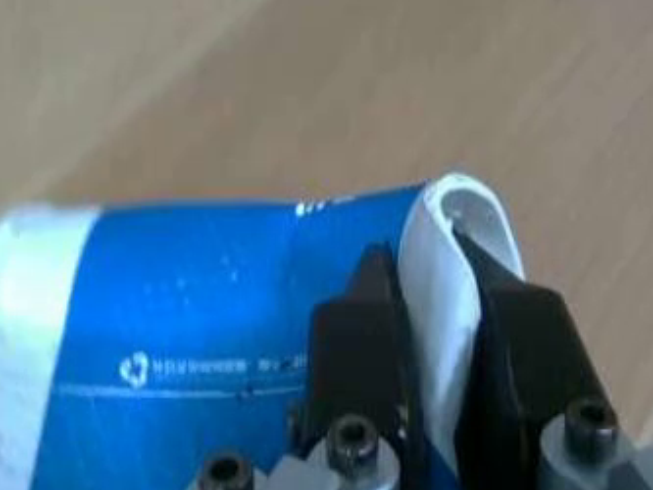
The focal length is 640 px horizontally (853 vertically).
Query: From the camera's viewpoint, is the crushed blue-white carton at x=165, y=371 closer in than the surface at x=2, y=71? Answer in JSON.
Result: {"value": true}
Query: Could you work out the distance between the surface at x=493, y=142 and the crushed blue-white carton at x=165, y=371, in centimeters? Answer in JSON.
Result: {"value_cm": 12.9}
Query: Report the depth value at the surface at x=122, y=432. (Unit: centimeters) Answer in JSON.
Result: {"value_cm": 13.3}
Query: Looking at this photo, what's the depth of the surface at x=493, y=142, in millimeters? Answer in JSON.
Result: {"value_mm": 215}
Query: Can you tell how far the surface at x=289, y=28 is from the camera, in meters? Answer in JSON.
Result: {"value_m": 0.227}
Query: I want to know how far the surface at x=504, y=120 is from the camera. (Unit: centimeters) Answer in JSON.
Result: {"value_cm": 21.8}
